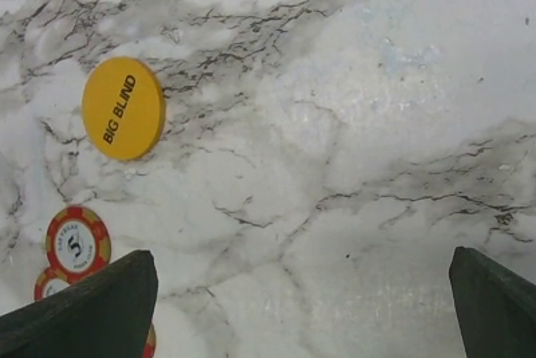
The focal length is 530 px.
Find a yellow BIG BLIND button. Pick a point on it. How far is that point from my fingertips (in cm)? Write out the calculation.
Where the fingertips would meet: pixel (302, 263), depth ≈ 14.9 cm
Yellow BIG BLIND button: pixel (122, 99), depth ≈ 24.3 cm
Ahead = object depth − fingertip depth = 24.3 − 14.9 = 9.4 cm
Right of the fingertips ≈ -8.7 cm
Down from the fingertips ≈ -6.3 cm
Distance = √(ahead² + right² + down²) = √(9.4² + (-8.7)² + (-6.3)²) = 14.3 cm
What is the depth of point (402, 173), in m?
0.198
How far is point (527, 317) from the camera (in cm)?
9.4
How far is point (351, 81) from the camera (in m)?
0.202
